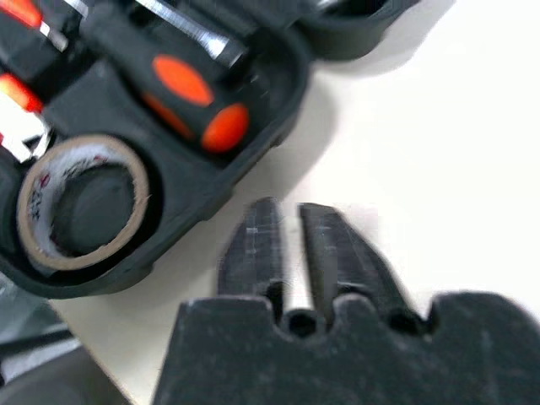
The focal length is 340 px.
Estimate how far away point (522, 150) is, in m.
0.144
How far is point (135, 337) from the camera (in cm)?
13.6
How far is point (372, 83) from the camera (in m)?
0.157
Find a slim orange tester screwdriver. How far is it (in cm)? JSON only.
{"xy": [190, 103], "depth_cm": 13.0}
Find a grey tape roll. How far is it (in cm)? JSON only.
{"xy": [81, 153], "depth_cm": 13.7}
